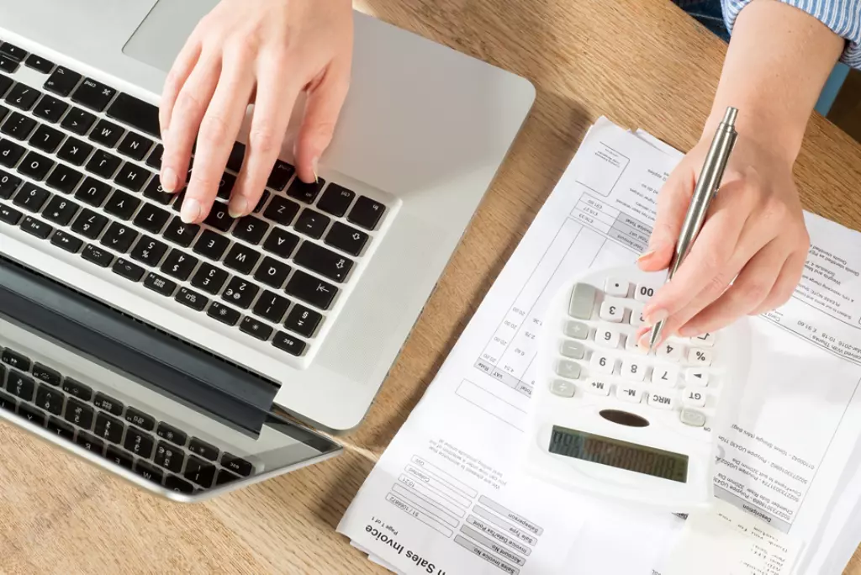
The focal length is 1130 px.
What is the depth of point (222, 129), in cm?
66.3
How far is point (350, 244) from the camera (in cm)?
66.2
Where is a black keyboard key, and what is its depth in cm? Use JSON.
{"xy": [135, 114], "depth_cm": 69.5}
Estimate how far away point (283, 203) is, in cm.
67.1
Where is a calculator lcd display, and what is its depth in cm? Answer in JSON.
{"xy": [619, 455], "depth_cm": 62.8}
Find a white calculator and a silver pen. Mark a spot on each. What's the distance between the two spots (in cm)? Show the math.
White calculator: pixel (631, 397), depth ≈ 63.5 cm
Silver pen: pixel (702, 198), depth ≈ 61.4 cm
Gap in the image plane ≈ 11.6 cm
Depth gap = 63.5 - 61.4 = 2.1 cm
Distance = √(gap in the image plane² + depth gap²) = √(11.6² + 2.1²) = 11.8 cm
